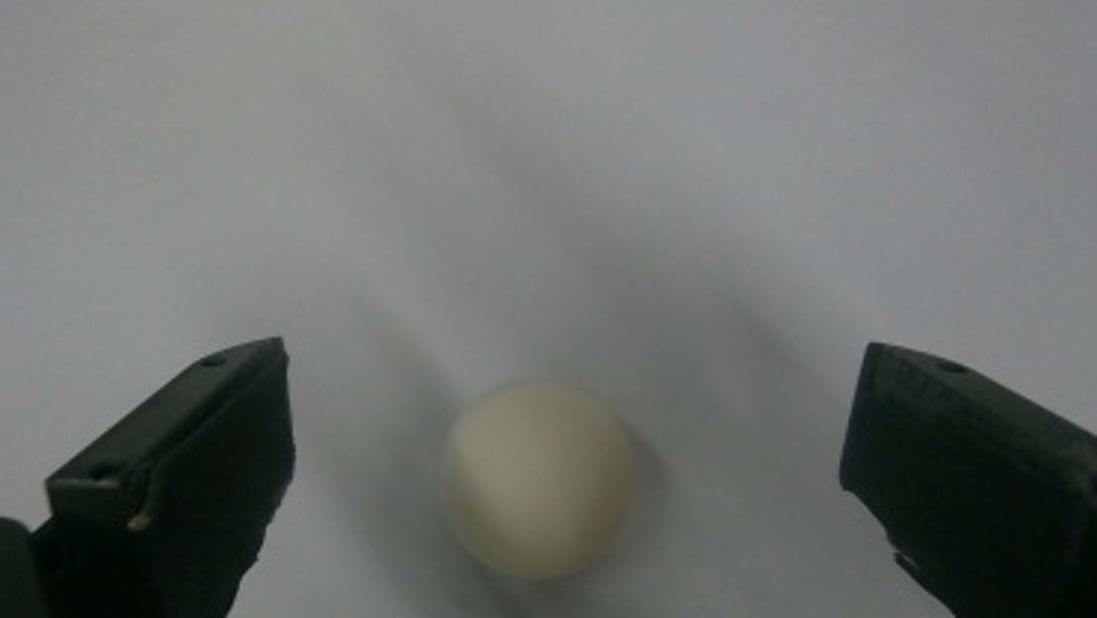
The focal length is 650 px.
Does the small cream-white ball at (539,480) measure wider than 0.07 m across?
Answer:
no
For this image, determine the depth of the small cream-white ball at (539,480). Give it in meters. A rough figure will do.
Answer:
about 0.12 m
